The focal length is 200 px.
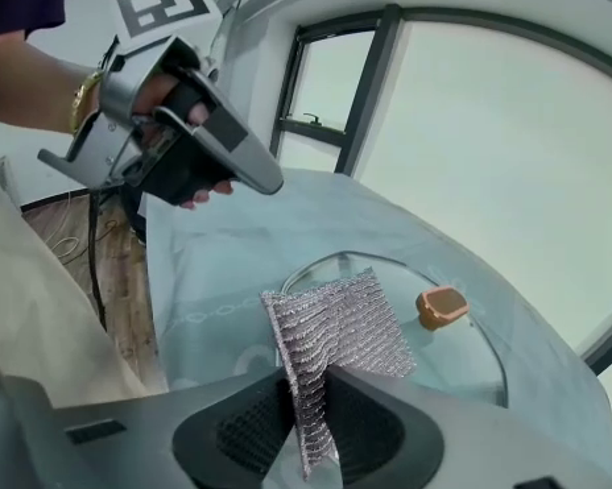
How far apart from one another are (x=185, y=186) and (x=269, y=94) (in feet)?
6.34

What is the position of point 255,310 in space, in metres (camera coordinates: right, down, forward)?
(-0.051, 0.064, 0.186)

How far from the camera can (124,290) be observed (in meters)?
0.91

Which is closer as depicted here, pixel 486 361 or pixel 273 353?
pixel 273 353

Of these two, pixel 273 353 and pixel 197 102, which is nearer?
pixel 197 102

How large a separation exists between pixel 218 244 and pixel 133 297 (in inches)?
43.56

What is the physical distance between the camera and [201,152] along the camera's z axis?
14.1cm

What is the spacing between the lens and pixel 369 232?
0.42 meters

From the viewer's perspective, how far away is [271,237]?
30.6cm

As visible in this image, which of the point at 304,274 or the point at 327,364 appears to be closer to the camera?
the point at 327,364

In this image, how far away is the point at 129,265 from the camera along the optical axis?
1.07 meters

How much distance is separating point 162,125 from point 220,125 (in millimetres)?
61

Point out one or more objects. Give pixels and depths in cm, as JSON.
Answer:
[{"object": "lid", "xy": [470, 357], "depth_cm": 18.6}, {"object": "cloth", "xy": [338, 328], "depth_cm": 10.7}]

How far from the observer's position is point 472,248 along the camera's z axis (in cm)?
77.9

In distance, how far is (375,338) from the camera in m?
0.11

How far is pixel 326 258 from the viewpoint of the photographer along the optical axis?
288 millimetres

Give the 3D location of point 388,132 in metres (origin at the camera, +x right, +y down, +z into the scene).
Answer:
(0.470, -0.661, 1.054)

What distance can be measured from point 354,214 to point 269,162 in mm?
372
